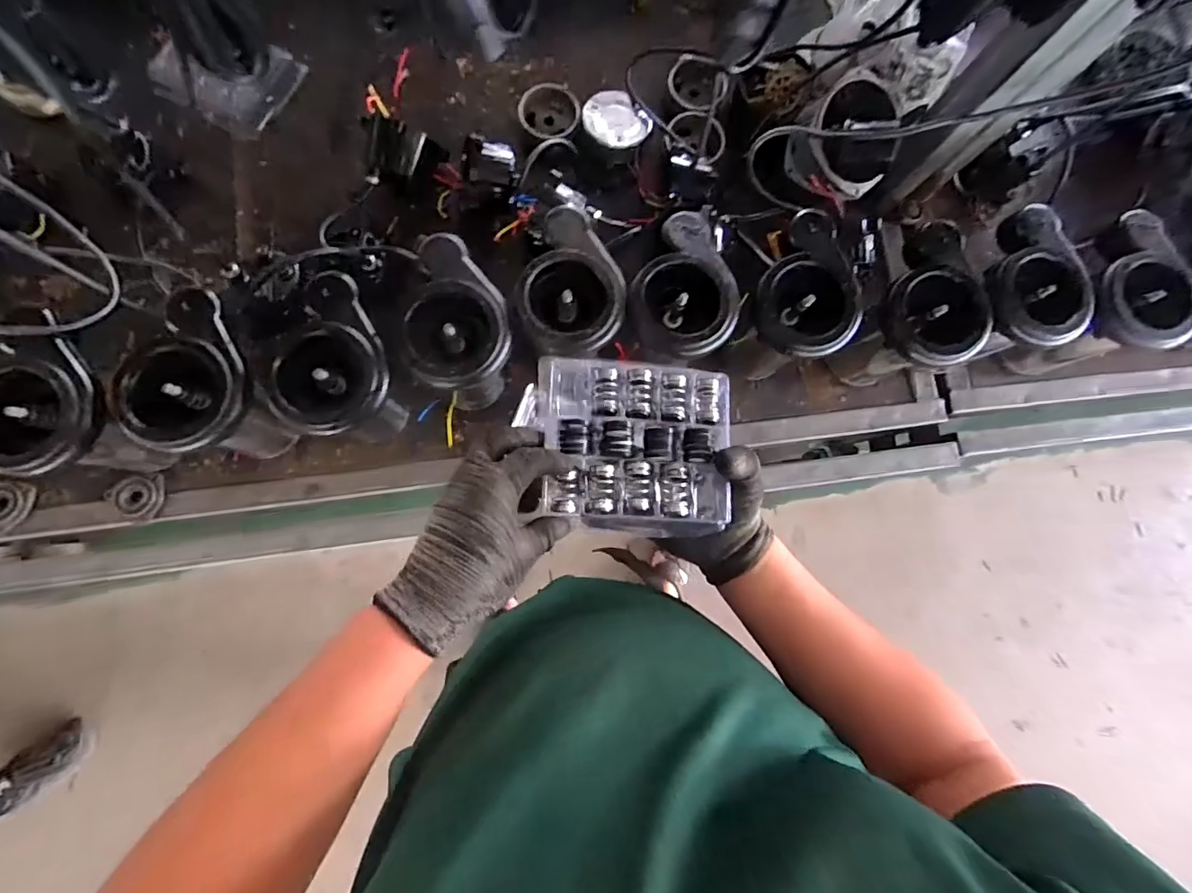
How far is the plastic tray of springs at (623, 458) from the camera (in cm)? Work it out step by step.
Edge pixels: (512, 425), (729, 425)
Actual size: about 18.3 cm
Apparent size = 729 - 512 = 217 px
Focal length: about 520 px
Depth = focal length * actual size / apparent size = 520 * 18.3 / 217 = 43.9 cm
